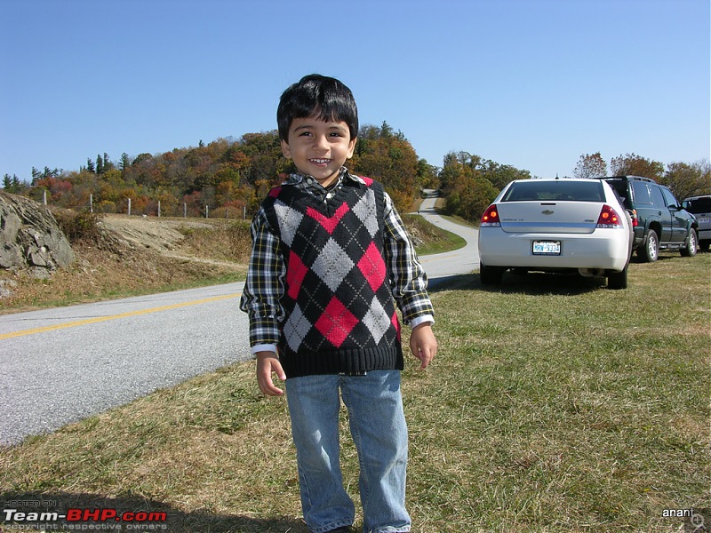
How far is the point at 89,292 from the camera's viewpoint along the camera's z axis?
1190cm

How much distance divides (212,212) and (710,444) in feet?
140

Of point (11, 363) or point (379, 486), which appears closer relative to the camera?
point (379, 486)

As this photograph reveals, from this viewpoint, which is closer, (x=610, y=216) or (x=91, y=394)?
(x=91, y=394)

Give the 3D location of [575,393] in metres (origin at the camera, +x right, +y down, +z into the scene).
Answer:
(1.26, 0.73, 3.23)

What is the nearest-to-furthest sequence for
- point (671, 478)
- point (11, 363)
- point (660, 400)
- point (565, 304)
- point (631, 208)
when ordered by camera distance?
point (671, 478), point (660, 400), point (11, 363), point (565, 304), point (631, 208)

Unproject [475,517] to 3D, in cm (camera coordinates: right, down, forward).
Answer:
(44, 91, 205)

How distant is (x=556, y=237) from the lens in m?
7.05

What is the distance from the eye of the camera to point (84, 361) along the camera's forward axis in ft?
14.7

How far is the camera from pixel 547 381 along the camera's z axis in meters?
3.46

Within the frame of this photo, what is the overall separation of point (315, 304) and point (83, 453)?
152 cm

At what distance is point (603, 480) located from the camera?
227 centimetres

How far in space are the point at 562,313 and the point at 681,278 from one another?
4.16 meters

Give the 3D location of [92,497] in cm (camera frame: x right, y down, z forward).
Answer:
(-103, 91, 222)

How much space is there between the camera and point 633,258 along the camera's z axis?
12.7m

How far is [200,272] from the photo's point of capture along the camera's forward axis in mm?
15109

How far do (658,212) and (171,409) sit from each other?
1165 centimetres

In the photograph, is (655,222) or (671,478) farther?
(655,222)

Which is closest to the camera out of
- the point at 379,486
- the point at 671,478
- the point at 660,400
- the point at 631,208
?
the point at 379,486

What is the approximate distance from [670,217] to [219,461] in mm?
12684

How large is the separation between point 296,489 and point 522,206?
5753 millimetres

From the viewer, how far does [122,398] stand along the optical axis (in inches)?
138

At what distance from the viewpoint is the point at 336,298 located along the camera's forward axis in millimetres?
1845
